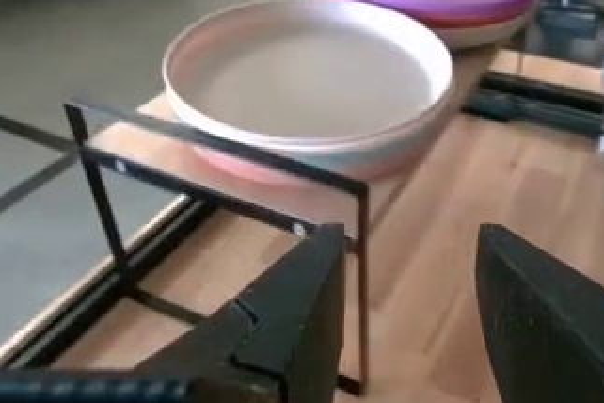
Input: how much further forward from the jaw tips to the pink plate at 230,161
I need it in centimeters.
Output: 22.3 cm
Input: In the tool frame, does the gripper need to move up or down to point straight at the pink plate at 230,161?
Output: down
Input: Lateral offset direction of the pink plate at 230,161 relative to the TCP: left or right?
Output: left
